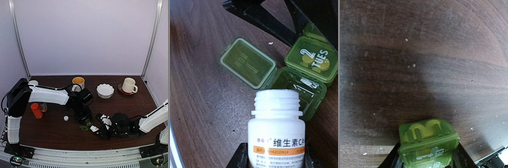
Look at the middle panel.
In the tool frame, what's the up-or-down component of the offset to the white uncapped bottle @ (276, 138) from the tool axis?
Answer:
2.6 centimeters up.
